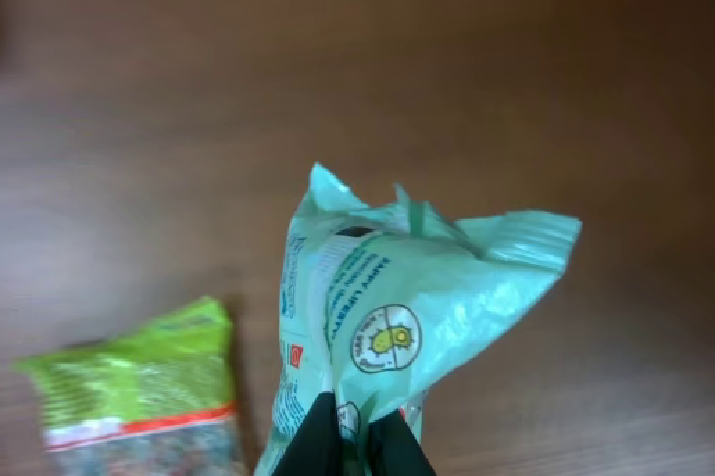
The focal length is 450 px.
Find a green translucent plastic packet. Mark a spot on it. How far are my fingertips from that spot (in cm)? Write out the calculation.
Where the fingertips would meet: pixel (355, 413), depth ≈ 9.5 cm
Green translucent plastic packet: pixel (143, 443), depth ≈ 31.3 cm
Forward = object depth - fingertip depth = 31.3 - 9.5 = 21.8 cm
Right of the fingertips ≈ -14.9 cm
Down from the fingertips ≈ 10.2 cm
Distance = sqrt(forward^2 + right^2 + down^2) = sqrt(21.8^2 + (-14.9)^2 + 10.2^2) = 28.3 cm
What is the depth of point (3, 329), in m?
0.331
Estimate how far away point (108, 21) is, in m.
0.327
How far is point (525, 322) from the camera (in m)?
0.333
